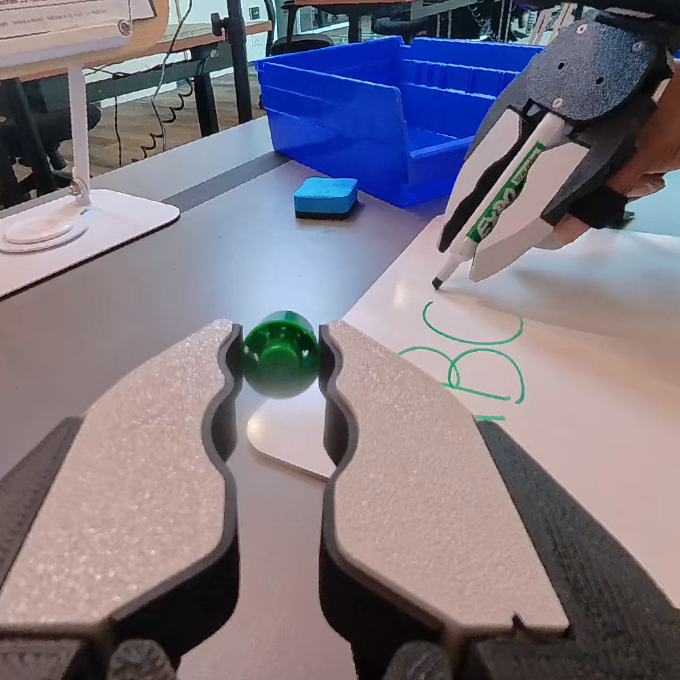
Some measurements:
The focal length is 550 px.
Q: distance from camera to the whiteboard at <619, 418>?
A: 27.4 centimeters
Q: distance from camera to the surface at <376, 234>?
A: 47.1 centimeters
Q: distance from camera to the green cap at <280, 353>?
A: 11.9 centimeters
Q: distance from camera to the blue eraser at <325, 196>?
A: 49.5 centimeters
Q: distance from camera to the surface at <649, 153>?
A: 33.0 centimeters
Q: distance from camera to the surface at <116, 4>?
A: 44.9 centimeters
